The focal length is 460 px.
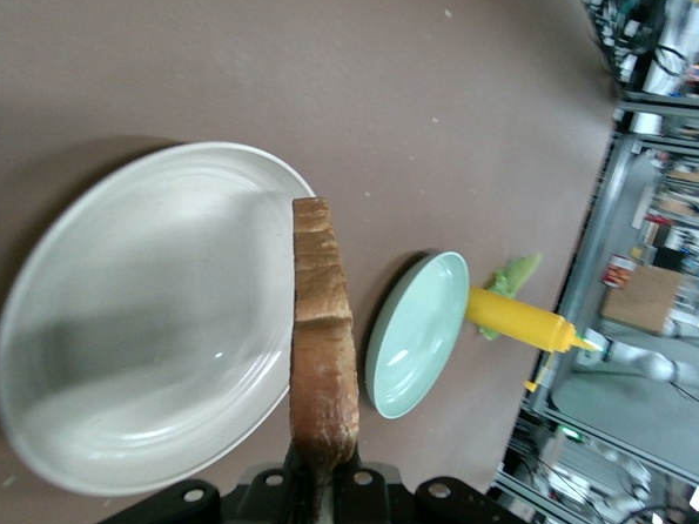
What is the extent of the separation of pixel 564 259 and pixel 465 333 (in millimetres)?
630

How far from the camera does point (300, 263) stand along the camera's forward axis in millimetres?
159

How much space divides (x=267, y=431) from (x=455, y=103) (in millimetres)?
356

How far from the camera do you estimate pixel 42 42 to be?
180 mm

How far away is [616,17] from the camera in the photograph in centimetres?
82.3

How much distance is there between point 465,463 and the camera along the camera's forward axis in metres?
1.03

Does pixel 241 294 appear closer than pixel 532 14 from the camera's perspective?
Yes

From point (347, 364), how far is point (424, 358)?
471 millimetres

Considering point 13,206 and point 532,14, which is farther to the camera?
point 532,14

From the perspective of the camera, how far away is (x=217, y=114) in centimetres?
25.0

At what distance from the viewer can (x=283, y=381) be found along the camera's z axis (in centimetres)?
32.7

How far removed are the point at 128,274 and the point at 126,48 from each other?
10.3cm

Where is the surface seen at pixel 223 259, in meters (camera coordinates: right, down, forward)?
(-0.074, -0.002, 0.268)

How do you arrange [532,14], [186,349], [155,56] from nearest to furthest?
[155,56] → [186,349] → [532,14]

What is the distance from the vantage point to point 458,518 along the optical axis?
0.10 metres

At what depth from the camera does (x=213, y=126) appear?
250 millimetres

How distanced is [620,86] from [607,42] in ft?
1.05

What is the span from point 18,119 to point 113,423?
15.3 cm

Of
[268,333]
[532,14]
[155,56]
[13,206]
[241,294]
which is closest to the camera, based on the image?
[13,206]

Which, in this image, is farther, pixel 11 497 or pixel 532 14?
pixel 532 14

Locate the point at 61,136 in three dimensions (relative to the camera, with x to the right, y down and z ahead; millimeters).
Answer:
(-122, -53, 194)

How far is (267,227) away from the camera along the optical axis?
28.9cm

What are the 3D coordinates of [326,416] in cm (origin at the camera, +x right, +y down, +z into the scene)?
(-0.6, 4.0, 11.8)
